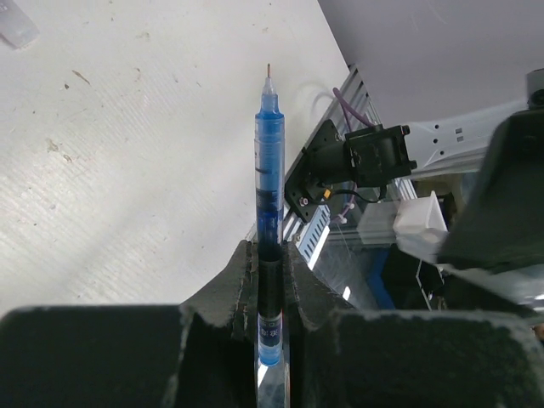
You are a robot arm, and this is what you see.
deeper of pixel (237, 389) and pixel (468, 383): pixel (237, 389)
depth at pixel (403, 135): 42.7 cm
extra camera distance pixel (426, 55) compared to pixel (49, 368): 61.5 cm
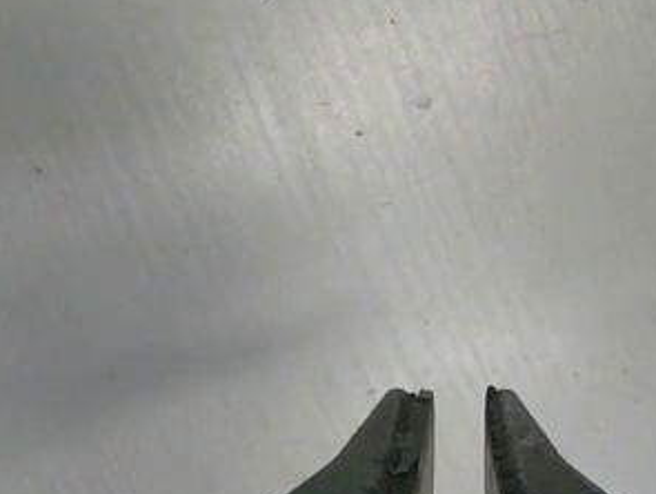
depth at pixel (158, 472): 21.4 cm
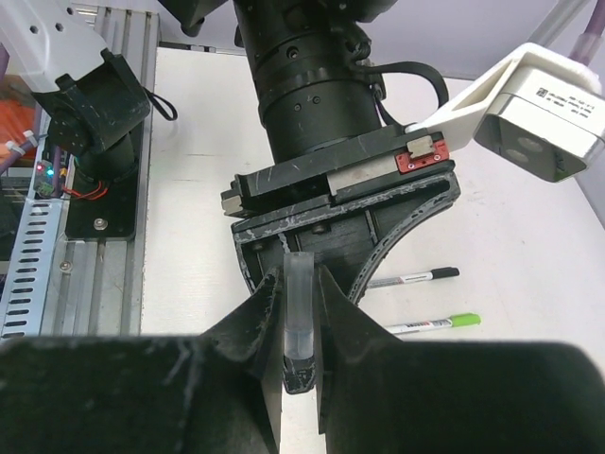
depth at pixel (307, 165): 15.5 cm
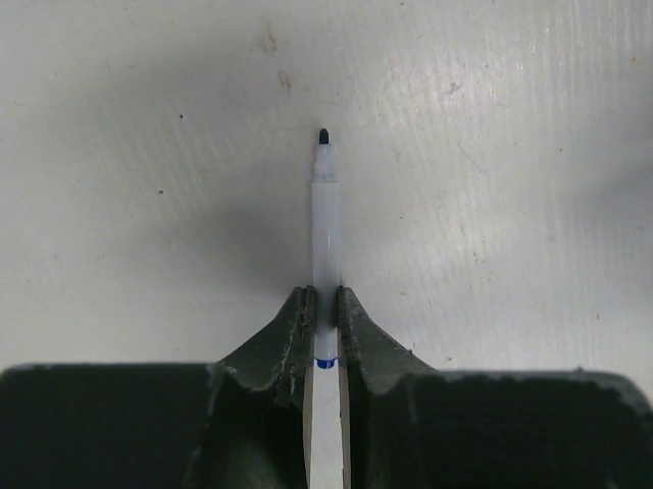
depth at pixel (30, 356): 16.3 cm
